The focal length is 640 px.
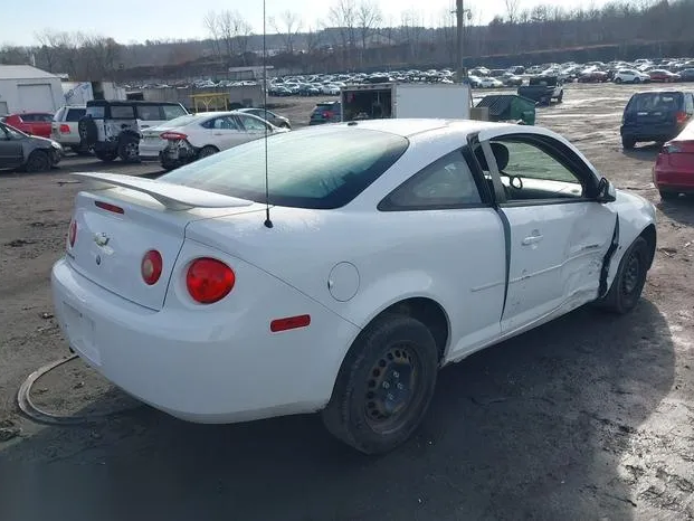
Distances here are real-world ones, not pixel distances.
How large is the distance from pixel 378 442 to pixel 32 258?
585 centimetres

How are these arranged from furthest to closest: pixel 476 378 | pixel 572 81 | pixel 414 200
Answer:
pixel 572 81 > pixel 476 378 > pixel 414 200

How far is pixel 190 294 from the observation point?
2628 mm

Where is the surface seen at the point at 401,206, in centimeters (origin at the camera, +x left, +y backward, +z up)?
(-27, -320, 27)

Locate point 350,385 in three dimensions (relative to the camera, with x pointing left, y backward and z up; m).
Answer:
(-0.02, -2.94, -0.57)

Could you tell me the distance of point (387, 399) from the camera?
10.5 ft

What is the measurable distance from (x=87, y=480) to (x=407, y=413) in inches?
62.5

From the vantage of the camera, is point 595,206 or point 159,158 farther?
point 159,158

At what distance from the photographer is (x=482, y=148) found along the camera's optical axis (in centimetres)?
374

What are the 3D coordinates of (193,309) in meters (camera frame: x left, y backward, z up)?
(0.62, -2.60, -0.20)

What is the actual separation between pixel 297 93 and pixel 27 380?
6864 centimetres

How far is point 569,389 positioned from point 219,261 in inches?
95.7

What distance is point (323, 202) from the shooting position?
9.92 ft

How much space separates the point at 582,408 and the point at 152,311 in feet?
8.13

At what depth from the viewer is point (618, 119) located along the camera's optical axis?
29746 millimetres

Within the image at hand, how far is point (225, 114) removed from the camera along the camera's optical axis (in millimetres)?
16107

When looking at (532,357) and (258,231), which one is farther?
(532,357)

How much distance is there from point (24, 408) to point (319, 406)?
1947 millimetres

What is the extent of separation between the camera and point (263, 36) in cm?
297

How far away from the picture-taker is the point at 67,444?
3354 millimetres

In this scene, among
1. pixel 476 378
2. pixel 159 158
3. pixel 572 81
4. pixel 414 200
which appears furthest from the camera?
pixel 572 81

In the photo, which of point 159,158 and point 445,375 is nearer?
point 445,375

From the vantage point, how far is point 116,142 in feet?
60.8
